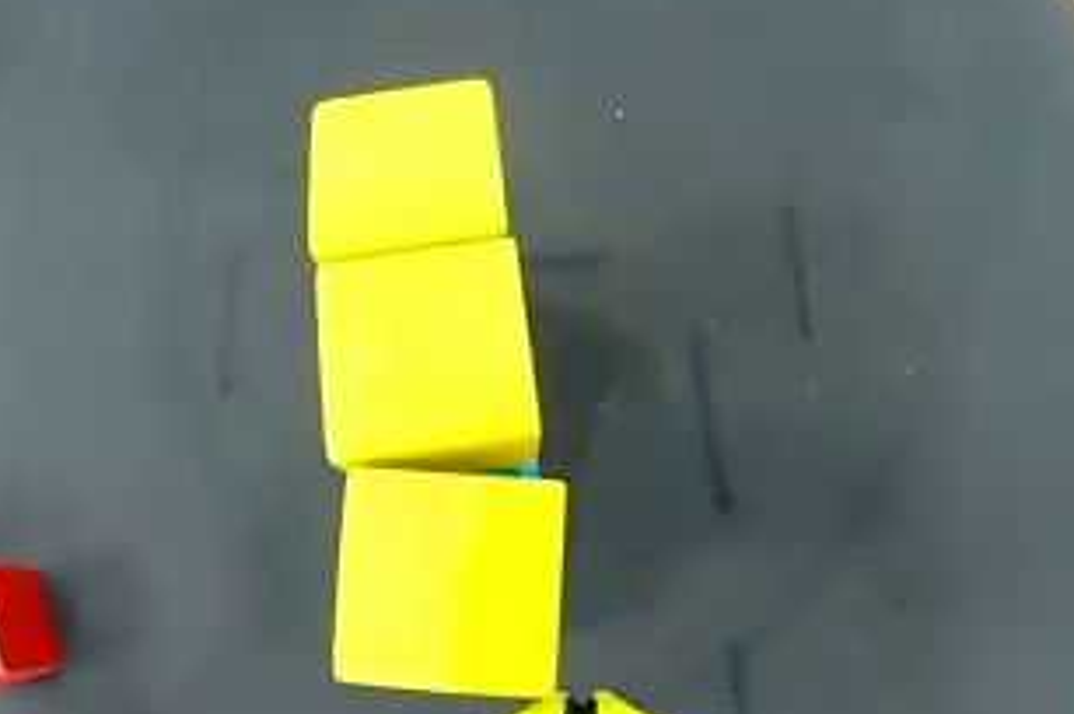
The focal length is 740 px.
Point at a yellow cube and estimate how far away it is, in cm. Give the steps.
Position in the image: (449, 561)
Opposite edges: (337, 577), (560, 590)
Apparent size = √((560 − 337)² + (590 − 577)²) = 223 px
True size ≈ 3.1 cm
Depth = focal length × true size ÷ apparent size = 740 × 3.1 ÷ 223 = 10.3 cm
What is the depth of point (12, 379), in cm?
17.5
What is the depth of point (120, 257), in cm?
18.6
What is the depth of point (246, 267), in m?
0.189
